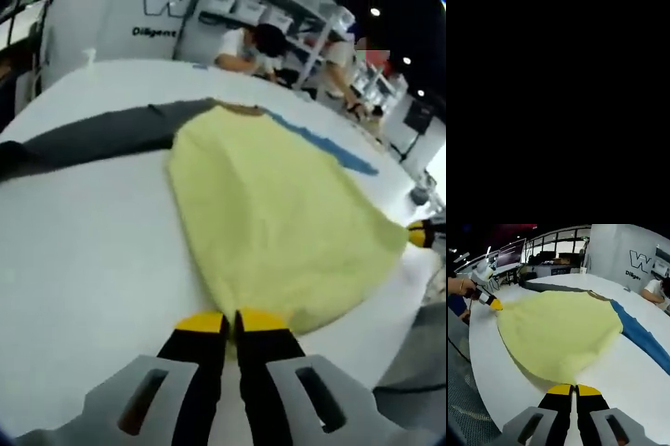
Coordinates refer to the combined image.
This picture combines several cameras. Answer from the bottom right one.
I want the one farther from the camera, the surface at (561, 394) or the surface at (632, 395).
[A] the surface at (561, 394)
[B] the surface at (632, 395)

[B] the surface at (632, 395)

How far back from the lens is the surface at (586, 389)?
[A] 8.4 cm
[B] 5.8 cm
[C] 12.2 cm

[A] 8.4 cm

When you look at this photo, can you tell me which of the two, the surface at (631, 394) or the surface at (652, 330), is positioned farther away from the camera that took it?
[A] the surface at (631, 394)
[B] the surface at (652, 330)

[B] the surface at (652, 330)

In the actual world, the surface at (632, 395) is how far from the surface at (652, 330)?
[A] 27.6 cm
[B] 83.5 cm
[C] 48.0 cm

[A] 27.6 cm

distance the surface at (631, 394) and the surface at (586, 389)
[A] 14.5 cm
[B] 27.9 cm
[C] 7.6 cm

[A] 14.5 cm

